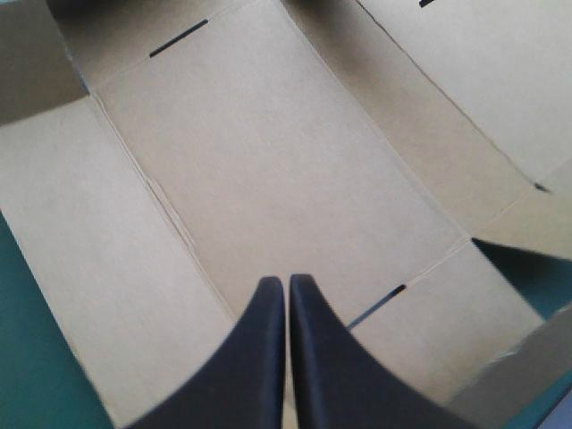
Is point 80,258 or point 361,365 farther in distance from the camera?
point 80,258

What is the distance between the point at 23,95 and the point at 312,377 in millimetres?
397

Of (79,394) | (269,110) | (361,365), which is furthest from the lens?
(269,110)

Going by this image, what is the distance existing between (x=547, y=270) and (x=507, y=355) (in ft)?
0.289

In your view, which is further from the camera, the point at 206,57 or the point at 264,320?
the point at 206,57

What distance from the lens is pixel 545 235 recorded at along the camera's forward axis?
0.369 m

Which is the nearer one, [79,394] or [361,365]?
[361,365]

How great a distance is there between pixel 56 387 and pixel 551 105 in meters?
0.482

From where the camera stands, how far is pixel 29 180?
382mm

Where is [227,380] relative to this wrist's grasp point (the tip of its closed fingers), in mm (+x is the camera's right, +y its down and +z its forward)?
(-10, -1, -49)

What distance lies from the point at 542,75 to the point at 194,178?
0.354 m

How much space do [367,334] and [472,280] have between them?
0.096 metres

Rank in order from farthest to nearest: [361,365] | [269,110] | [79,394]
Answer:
1. [269,110]
2. [79,394]
3. [361,365]

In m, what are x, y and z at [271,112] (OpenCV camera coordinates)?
(-0.010, -0.076, 0.414)

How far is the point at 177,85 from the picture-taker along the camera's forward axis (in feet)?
1.399

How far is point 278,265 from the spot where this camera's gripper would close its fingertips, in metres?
0.232

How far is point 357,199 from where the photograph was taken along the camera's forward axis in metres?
0.377

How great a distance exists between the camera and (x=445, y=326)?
0.334 m

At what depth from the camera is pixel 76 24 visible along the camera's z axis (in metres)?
0.457

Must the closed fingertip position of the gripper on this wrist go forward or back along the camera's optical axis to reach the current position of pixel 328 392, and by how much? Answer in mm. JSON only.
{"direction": "back", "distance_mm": 53}

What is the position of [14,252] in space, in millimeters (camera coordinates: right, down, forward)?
(-211, 47, 352)

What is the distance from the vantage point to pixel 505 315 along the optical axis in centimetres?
33.9

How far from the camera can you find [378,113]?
1.367 feet

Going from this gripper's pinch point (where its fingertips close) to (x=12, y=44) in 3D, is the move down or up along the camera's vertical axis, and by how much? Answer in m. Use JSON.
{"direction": "up", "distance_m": 0.143}

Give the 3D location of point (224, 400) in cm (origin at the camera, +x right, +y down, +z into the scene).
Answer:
(-0.8, 3.1, 6.5)

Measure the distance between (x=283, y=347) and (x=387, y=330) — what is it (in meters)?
0.255

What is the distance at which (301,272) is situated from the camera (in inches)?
13.72
